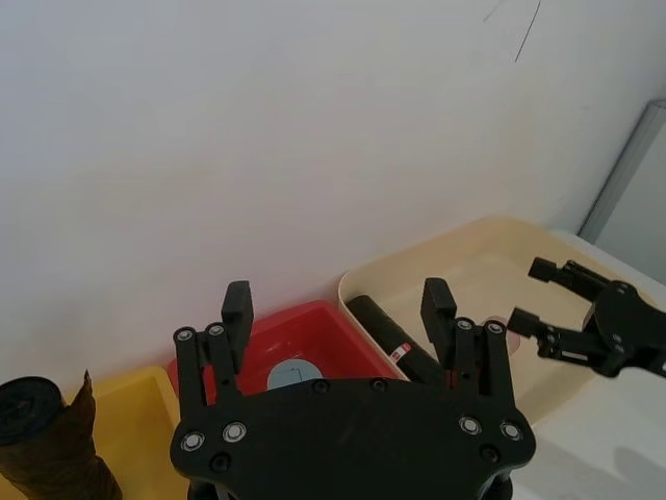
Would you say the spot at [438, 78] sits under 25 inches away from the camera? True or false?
True
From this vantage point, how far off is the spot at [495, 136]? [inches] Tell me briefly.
From the lens, the spot at [495, 136] is about 20.4 inches away.
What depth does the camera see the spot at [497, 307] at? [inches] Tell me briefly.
Looking through the camera, the spot at [497, 307] is about 23.8 inches away.
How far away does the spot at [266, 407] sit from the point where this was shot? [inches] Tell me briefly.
The spot at [266, 407] appears at a camera distance of 4.5 inches.
